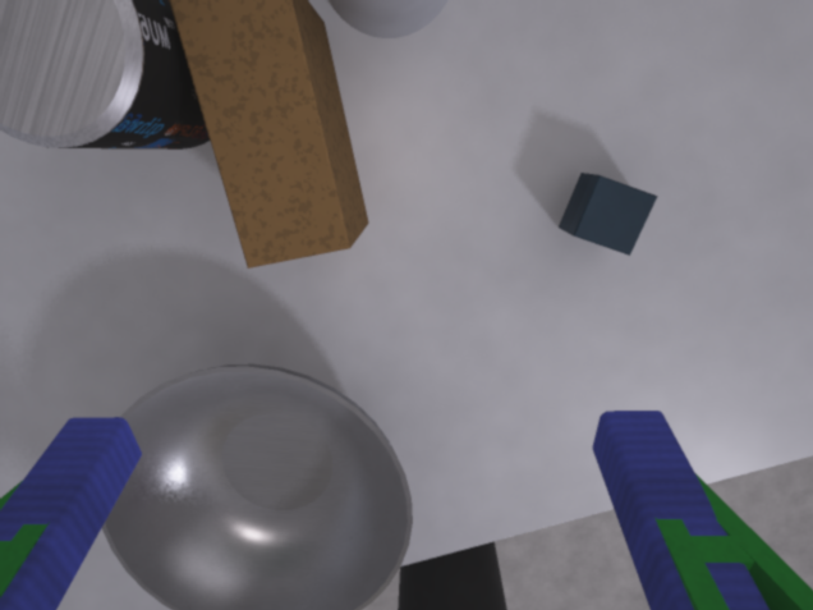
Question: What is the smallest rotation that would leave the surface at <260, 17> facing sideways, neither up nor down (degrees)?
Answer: Approx. 90 deg.

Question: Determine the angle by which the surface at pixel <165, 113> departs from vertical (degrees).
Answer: Approx. 0 deg.

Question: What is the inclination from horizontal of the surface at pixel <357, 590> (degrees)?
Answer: Approx. 70 deg.

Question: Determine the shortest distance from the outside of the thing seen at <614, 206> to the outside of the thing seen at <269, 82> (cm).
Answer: Approx. 11.0 centimetres.

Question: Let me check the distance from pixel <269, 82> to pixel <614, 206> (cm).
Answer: Approx. 17.6 centimetres.

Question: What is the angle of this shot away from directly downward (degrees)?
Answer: Approx. 16 deg.

